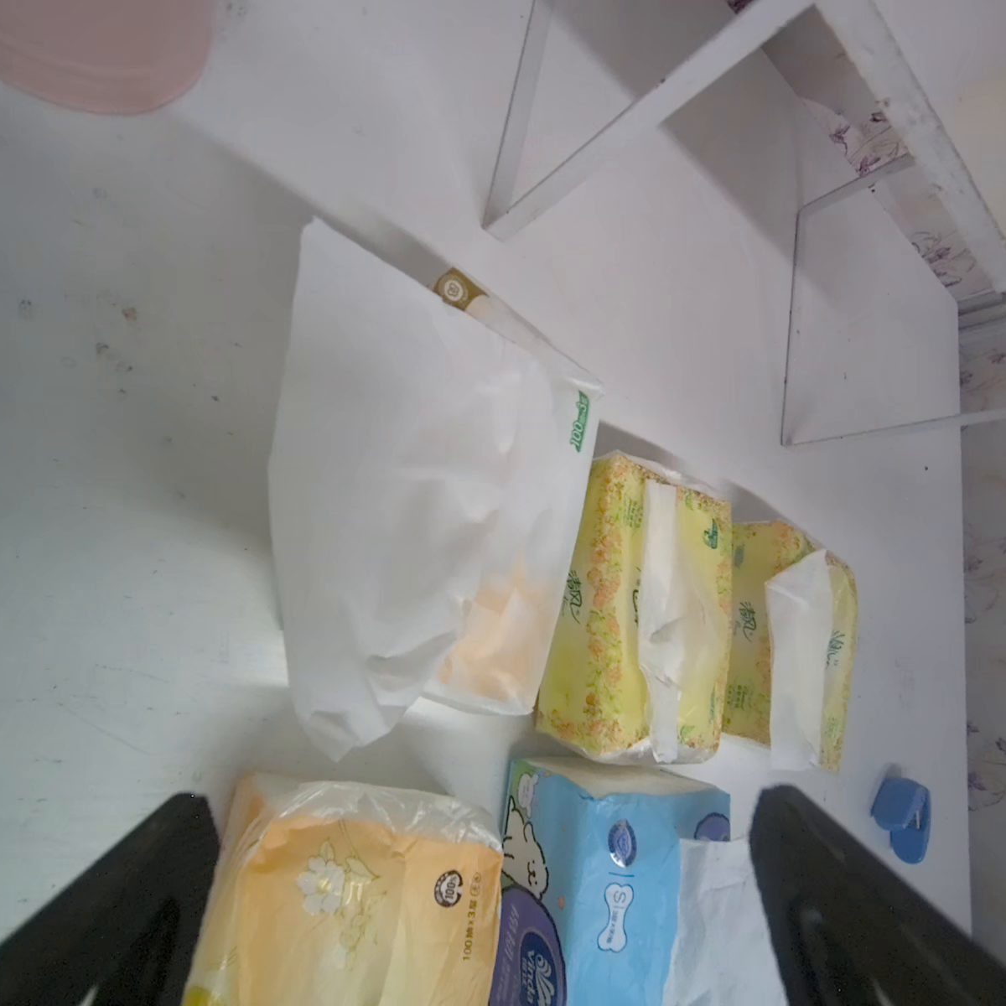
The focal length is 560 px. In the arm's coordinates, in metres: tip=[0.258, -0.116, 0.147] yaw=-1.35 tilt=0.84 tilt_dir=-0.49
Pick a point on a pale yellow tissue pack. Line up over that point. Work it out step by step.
Pale yellow tissue pack: pixel (350, 913)
Where the gripper would land: (349, 733)
Offset right in the picture ≈ 0.015 m
Offset up in the picture ≈ -0.059 m
Picture right, in the arm's axes = (cos(yaw), sin(yaw)) = (cos(-1.35), sin(-1.35)) = (0.219, -0.976)
Picture up, in the arm's axes = (-sin(yaw), cos(yaw)) = (0.976, 0.219)
Move = offset right · picture right + offset up · picture up = 0.015 · (0.219, -0.976) + (-0.059) · (0.976, 0.219) = (-0.054, -0.028) m
Target = tip + move = (0.258, -0.116) + (-0.054, -0.028) = (0.204, -0.144) m
Distance to move = √((-0.054)² + (-0.028)²) = 0.061 m
Already lined up (within 0.02 m)? 0.061 ≥ 0.02, so no
